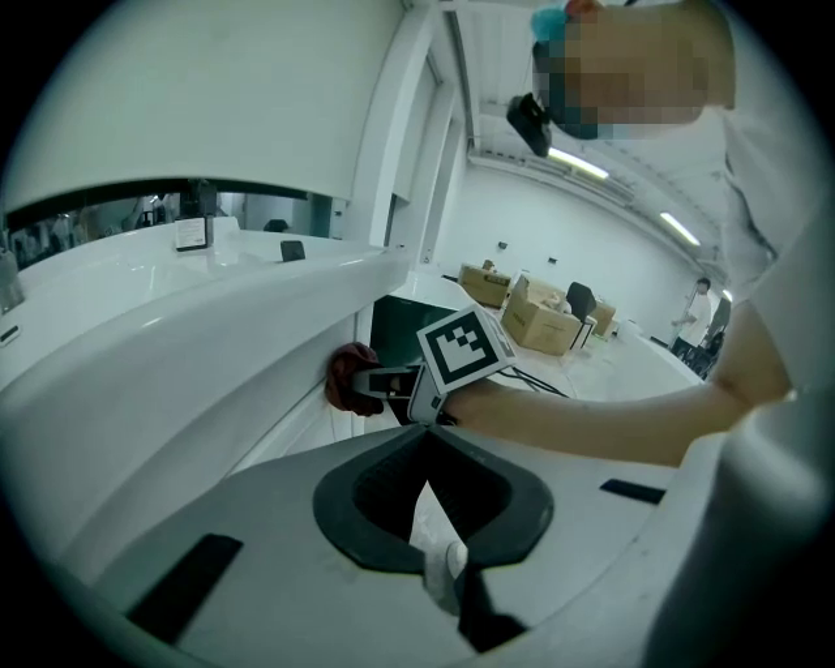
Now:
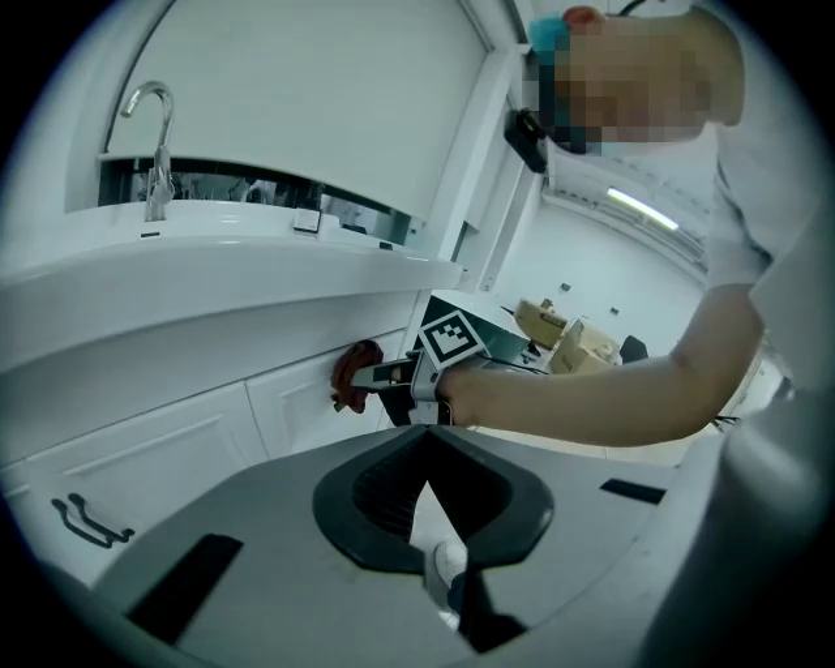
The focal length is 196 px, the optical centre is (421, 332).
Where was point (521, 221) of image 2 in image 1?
[450, 186]
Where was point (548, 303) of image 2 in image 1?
[489, 264]
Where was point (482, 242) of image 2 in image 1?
[413, 212]
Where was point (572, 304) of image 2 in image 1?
[509, 260]
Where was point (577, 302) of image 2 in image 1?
[514, 257]
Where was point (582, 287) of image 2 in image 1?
[518, 243]
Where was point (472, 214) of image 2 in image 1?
[400, 185]
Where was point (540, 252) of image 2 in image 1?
[473, 215]
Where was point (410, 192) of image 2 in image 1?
[326, 169]
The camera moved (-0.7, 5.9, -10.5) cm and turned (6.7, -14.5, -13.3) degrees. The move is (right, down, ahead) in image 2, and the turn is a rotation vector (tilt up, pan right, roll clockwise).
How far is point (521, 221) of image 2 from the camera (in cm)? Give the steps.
Same point in image 1: (450, 186)
Lens distortion: too large to triangulate
Depth by eye ≈ 254.4 cm
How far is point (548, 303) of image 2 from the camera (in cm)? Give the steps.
Same point in image 1: (489, 264)
Lens distortion: too large to triangulate
Depth by eye ≈ 287.7 cm
